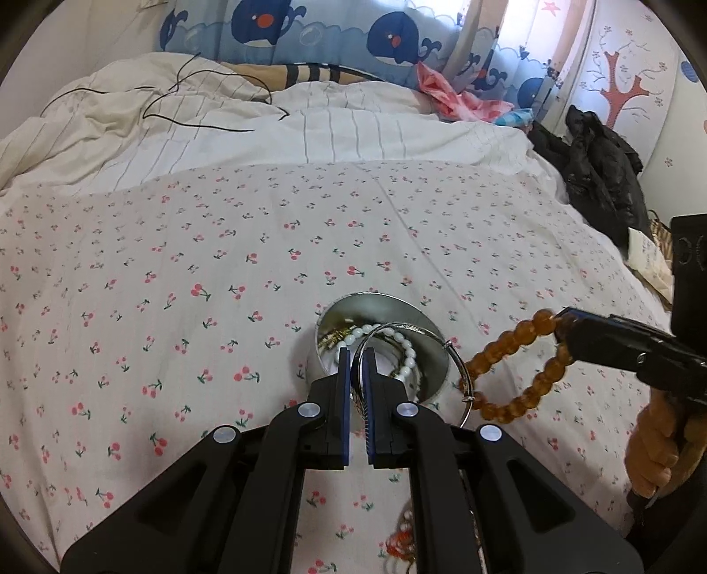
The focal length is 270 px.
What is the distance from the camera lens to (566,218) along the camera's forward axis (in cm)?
53.0

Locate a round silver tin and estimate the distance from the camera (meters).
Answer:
[431, 359], 0.204 meters

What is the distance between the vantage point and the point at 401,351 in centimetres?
22.7

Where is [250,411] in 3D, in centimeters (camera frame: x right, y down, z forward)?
(-7.1, 8.7, 16.7)

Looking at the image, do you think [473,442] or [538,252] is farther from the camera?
[538,252]

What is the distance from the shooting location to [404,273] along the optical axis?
293 mm

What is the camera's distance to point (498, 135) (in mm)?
676

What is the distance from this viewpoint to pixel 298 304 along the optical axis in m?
0.242

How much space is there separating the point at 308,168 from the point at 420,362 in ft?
1.118

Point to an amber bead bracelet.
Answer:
[508, 349]

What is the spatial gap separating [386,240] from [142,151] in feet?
1.649

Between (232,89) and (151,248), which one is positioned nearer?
(151,248)

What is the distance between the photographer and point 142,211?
0.270 meters

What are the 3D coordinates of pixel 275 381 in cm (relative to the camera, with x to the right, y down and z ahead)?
(-5.6, 7.0, 18.9)

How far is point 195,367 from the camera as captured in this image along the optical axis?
17.4cm

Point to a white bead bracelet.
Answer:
[408,353]

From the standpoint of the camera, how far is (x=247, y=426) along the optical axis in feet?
0.522

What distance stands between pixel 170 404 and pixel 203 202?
0.829 ft

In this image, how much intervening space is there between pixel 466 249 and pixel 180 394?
35.8 centimetres

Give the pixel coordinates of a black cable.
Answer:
[199,126]

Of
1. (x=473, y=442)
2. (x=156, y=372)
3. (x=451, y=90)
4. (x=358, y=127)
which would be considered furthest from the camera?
(x=451, y=90)

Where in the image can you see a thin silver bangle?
(459, 364)

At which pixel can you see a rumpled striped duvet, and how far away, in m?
(309,128), 0.472 m
